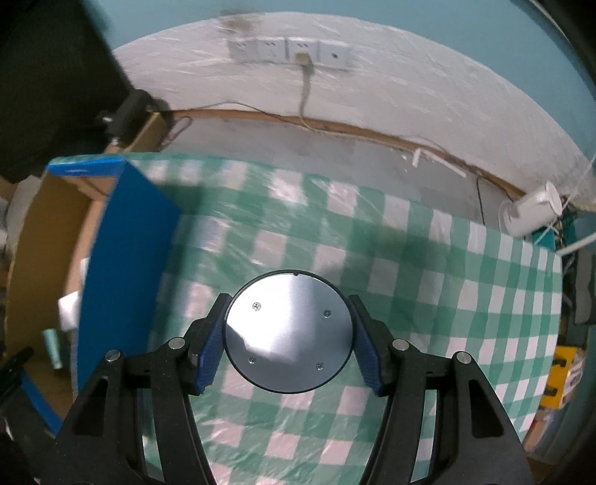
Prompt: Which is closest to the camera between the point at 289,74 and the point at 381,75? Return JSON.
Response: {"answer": "point at 381,75"}

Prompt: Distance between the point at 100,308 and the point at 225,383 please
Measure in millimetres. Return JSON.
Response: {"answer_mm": 137}

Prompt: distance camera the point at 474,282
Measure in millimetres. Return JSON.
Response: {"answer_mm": 195}

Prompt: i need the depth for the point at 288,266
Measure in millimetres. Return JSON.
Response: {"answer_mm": 215}

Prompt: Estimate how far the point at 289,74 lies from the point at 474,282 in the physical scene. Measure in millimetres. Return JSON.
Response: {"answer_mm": 628}

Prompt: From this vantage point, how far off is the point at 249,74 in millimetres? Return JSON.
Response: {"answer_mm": 510}

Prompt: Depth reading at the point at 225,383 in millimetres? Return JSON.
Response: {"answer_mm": 188}

